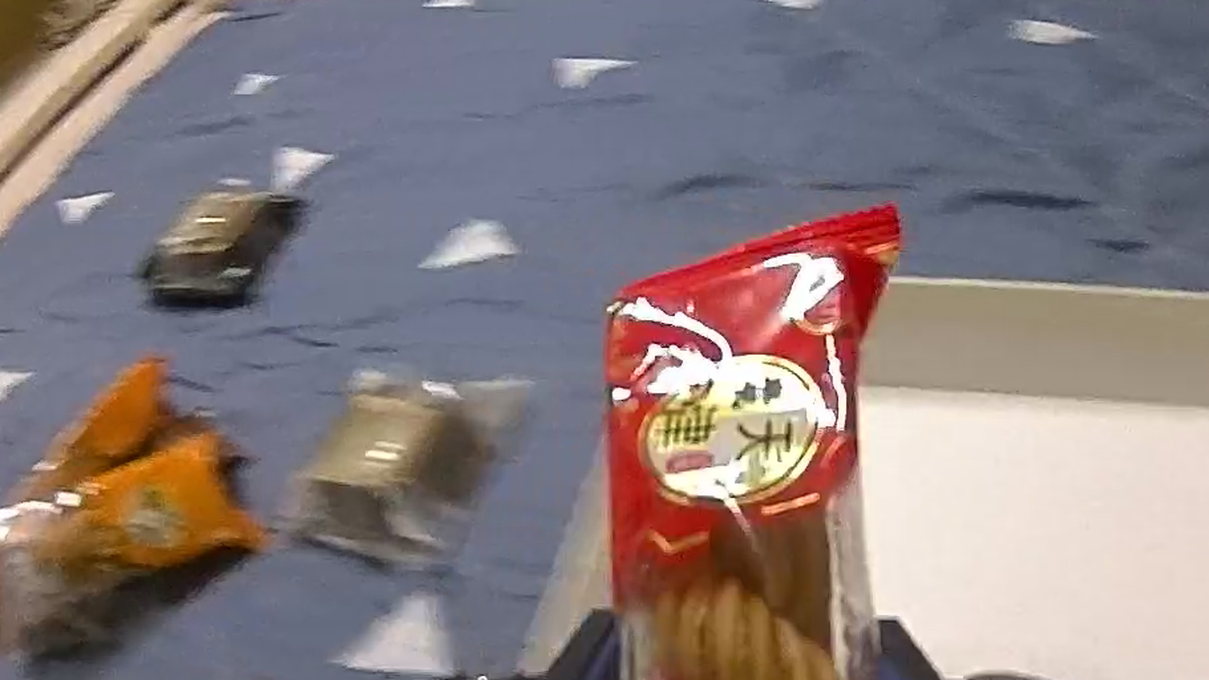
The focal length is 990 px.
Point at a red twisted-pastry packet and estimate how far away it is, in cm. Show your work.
Position in the image: (739, 574)
Endpoints: (611, 549), (864, 558)
Size in pixels = sqrt((864 - 611)^2 + (558 - 549)^2) = 253 px
Actual size ≈ 3.5 cm
Depth = focal length * actual size / size in pixels = 990 * 3.5 / 253 = 13.7 cm
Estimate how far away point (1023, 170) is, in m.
0.447
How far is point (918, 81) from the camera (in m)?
0.503
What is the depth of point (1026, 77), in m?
0.492
